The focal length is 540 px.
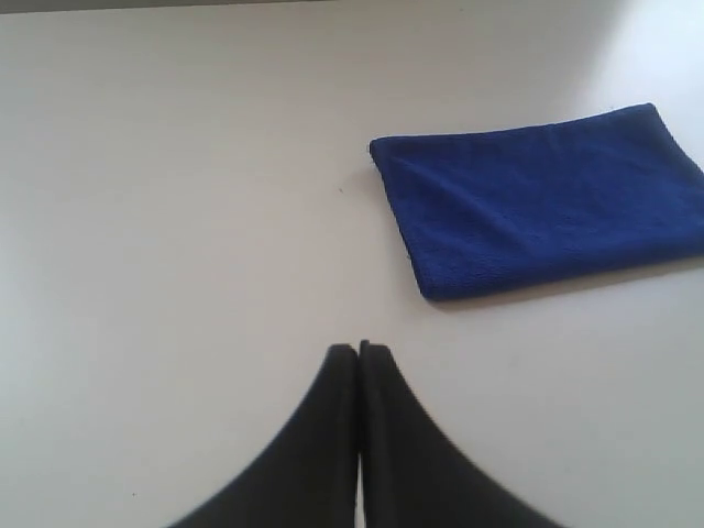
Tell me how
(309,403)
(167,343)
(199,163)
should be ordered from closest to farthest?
(309,403) < (167,343) < (199,163)

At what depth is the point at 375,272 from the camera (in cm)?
40.7

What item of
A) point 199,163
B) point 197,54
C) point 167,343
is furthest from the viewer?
point 197,54

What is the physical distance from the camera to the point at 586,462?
31.9cm

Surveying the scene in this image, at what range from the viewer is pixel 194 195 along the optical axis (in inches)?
17.74

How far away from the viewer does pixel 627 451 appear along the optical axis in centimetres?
32.6

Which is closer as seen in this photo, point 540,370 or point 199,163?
point 540,370

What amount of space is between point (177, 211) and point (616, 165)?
38.4 cm

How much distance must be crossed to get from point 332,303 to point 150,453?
14.8 centimetres

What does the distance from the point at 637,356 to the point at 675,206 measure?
15.5cm

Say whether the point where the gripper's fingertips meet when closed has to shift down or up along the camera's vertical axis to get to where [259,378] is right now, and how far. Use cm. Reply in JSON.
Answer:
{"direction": "down", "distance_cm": 5.6}

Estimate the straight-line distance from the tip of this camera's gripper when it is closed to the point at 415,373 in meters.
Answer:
0.24

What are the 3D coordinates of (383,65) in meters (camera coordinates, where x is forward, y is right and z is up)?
(0.613, 0.037, 0.197)

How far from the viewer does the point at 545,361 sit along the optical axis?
0.36 m

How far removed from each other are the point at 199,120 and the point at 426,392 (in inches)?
13.29

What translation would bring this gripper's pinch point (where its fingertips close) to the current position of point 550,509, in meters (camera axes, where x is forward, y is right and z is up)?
(0.179, 0.108, -0.116)

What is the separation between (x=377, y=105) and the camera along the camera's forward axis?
1.828 feet

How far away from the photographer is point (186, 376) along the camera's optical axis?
340mm

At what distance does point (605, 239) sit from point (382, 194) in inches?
7.12

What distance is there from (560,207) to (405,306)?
0.547 ft

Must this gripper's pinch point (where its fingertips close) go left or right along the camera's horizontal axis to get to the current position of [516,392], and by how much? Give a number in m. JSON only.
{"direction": "right", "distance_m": 0.104}

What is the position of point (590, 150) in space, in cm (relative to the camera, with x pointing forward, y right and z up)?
(50.2, 22.1, 8.2)

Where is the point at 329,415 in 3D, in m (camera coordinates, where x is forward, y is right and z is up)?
(0.086, -0.003, -0.028)

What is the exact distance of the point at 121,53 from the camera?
595 mm

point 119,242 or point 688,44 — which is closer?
point 119,242

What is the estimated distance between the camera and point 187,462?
306mm

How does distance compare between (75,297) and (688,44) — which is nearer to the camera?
(75,297)
